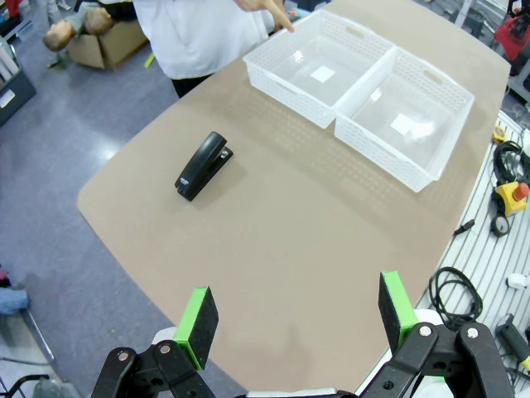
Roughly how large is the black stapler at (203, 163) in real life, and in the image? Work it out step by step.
True size ≈ 11.5 cm
Opposite edges: (179, 191), (225, 139)
Size in the image = √((225 - 179)² + (191 - 139)²) = 69 px
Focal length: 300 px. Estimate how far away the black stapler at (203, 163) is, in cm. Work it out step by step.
Depth = focal length × true size / size in the image = 300 × 11.5 / 69 = 50.0 cm
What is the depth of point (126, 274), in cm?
135.0
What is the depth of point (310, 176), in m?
0.525
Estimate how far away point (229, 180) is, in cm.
52.4
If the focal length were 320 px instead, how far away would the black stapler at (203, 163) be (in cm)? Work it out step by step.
Depth = focal length × true size / size in the image = 320 × 11.5 / 69 = 53.3 cm
